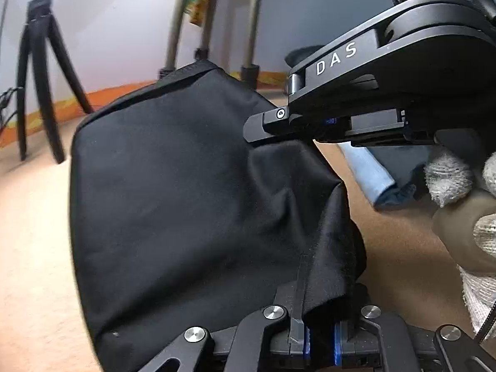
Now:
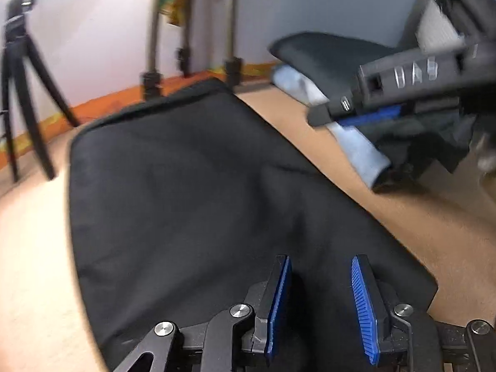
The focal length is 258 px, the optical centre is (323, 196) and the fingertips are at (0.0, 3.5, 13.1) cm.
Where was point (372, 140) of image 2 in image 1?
[380, 160]
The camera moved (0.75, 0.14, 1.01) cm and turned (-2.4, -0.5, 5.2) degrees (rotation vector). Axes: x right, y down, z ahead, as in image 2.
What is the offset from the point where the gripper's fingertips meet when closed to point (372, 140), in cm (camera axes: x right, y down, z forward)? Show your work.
Same point in image 1: (380, 160)
Lens distortion: small
With the camera's turn undone = (380, 160) rotated by (2.4, 0.5, -5.2) degrees = (379, 144)
Parallax in x = 379 - 372 = 7 px, too small to triangulate
Depth by eye: about 24.0 cm
Right of the camera: about 4.7 cm
Down from the camera: about -5.4 cm
Offset = (right, down, depth) - fingertips = (4.7, -5.4, 24.0) - (0.0, 3.5, 13.1) = (4.7, -8.9, 10.9) cm
Would closing now pinch that exact spot? no
